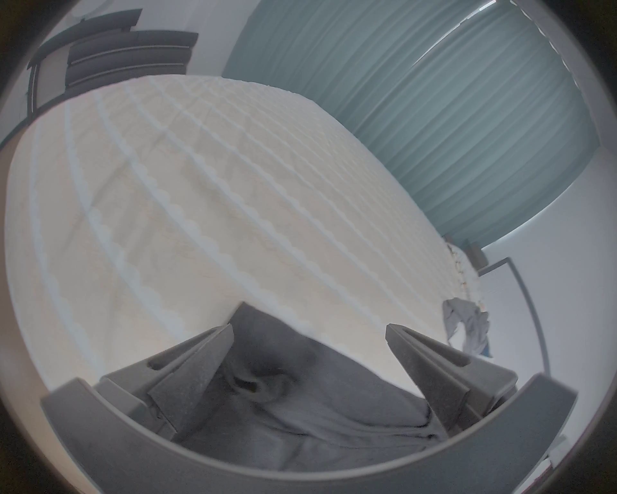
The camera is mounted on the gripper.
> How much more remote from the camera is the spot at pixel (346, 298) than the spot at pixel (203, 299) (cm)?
about 10.1 cm
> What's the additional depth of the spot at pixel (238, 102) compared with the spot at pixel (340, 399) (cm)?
about 21.0 cm
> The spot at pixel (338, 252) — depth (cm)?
about 27.9 cm
